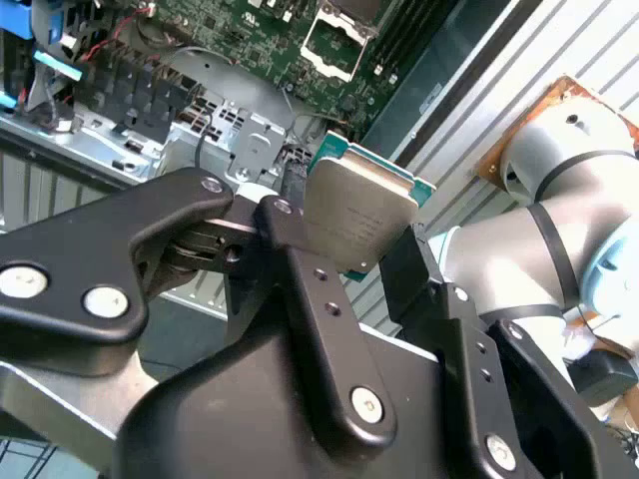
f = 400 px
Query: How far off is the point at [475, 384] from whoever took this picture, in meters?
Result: 0.080 meters
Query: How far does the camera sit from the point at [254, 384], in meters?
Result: 0.063 meters
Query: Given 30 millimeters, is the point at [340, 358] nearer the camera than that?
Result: No
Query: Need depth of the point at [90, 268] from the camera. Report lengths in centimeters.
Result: 6.5 centimeters
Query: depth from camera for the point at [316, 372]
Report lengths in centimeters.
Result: 6.5 centimeters
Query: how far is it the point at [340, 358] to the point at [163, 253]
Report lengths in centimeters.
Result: 5.6 centimeters
